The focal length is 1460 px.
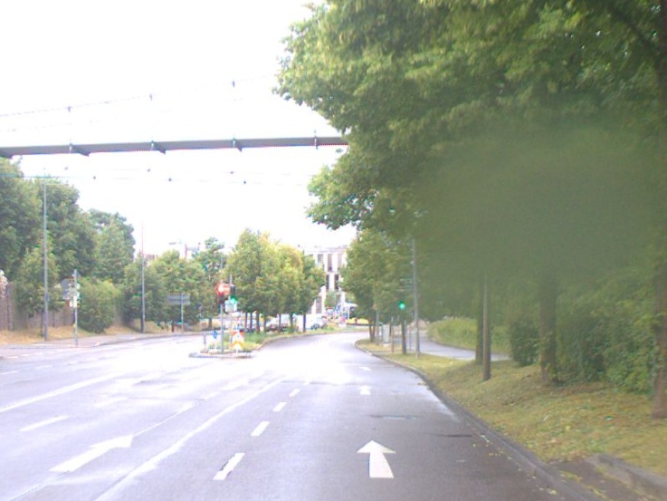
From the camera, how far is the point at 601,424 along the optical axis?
692 inches

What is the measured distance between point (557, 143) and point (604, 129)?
112cm

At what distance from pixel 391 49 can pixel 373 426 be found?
7.64 m

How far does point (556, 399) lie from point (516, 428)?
10.8 ft

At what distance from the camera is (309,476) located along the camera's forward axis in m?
15.5

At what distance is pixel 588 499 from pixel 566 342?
15.4 meters

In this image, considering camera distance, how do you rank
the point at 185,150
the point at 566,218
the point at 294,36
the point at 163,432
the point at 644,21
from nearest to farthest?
the point at 644,21 < the point at 163,432 < the point at 566,218 < the point at 294,36 < the point at 185,150

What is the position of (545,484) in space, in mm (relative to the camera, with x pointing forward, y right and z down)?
(14757, 2157, 2268)

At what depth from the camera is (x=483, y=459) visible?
17548 millimetres

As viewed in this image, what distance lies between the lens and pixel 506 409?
24633mm

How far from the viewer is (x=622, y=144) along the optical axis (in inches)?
943

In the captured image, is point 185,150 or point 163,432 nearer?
point 163,432

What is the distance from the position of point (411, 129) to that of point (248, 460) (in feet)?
27.5

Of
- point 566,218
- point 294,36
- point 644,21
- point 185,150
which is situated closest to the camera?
point 644,21

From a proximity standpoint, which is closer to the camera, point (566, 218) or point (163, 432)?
point (163, 432)

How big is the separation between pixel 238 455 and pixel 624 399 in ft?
19.7

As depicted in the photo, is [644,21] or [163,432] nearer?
[644,21]

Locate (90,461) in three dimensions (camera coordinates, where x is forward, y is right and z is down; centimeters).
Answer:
(1669, -277, 230)

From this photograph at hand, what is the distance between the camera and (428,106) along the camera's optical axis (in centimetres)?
2476

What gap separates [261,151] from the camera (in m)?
48.5

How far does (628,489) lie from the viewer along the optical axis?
1268 cm

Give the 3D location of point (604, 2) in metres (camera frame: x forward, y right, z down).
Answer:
(17.12, 3.17, -2.76)

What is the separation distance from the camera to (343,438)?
21212mm
